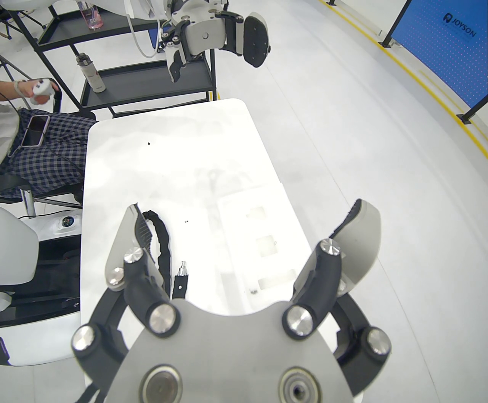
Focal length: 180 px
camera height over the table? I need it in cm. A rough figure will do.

About 51 cm.

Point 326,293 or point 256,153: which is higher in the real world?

Point 326,293.

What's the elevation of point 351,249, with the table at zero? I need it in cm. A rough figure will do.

About 43 cm.

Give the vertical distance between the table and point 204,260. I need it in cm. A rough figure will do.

About 0 cm.

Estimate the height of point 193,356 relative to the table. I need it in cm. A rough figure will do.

About 44 cm.

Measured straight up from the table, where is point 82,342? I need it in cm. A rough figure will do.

About 43 cm.

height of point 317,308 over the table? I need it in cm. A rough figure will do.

About 44 cm.

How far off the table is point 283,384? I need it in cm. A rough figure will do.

About 45 cm.

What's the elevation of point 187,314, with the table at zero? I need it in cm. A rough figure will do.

About 44 cm.

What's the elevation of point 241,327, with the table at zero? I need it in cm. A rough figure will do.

About 44 cm.

